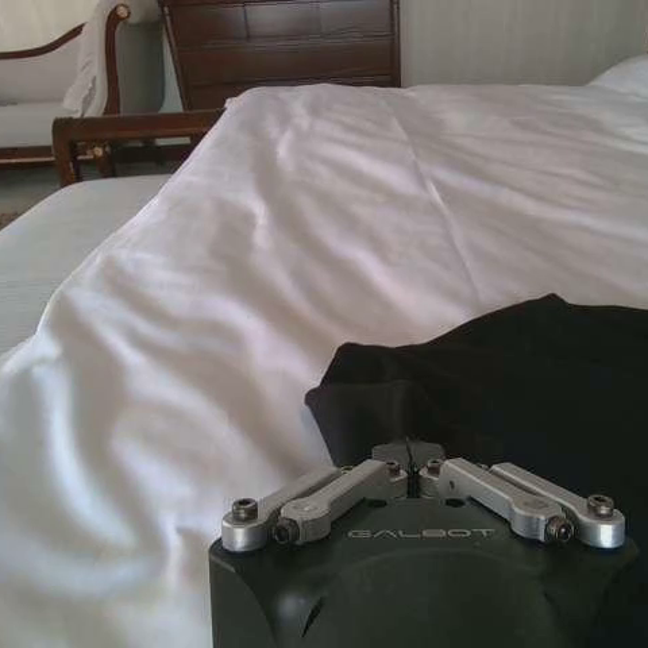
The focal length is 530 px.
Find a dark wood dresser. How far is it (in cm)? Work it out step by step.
Location: (234, 46)
Edge pixels: (173, 55), (398, 55)
Apparent size = 398 - 173 = 225 px
Real size ≈ 113.8 cm
Depth = focal length * real size / apparent size = 530 * 113.8 / 225 = 268.1 cm
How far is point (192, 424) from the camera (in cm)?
30.5
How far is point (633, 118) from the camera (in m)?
0.959
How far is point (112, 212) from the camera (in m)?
1.162
